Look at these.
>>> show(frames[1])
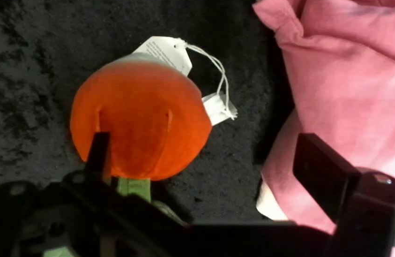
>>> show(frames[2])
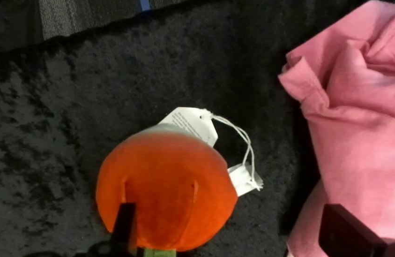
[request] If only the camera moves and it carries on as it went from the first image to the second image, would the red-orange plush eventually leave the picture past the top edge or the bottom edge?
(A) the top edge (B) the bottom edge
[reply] (B)
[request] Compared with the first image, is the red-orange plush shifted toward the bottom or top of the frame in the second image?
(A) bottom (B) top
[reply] (A)
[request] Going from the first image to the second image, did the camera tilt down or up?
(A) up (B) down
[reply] (A)
